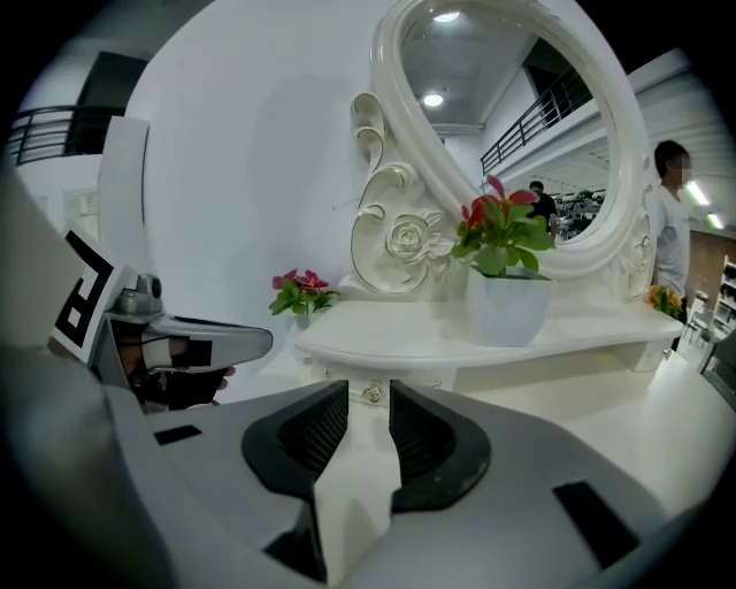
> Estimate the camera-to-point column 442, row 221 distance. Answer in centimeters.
21.3
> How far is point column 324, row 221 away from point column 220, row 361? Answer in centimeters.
25.8
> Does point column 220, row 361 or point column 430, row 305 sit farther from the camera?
point column 430, row 305
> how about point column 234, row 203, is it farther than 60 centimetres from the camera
no
